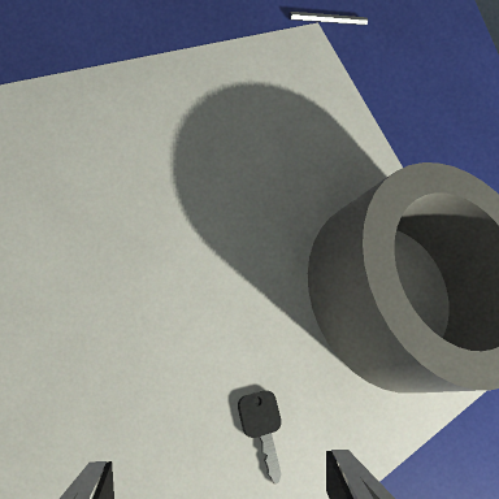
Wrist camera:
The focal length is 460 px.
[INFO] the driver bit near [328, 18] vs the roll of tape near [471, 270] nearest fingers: the roll of tape
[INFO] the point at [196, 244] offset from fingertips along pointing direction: 5 inches
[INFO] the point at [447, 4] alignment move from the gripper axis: right: 7 inches and up: 8 inches
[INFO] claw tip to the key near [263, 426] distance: 5 inches
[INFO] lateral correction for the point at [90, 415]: left
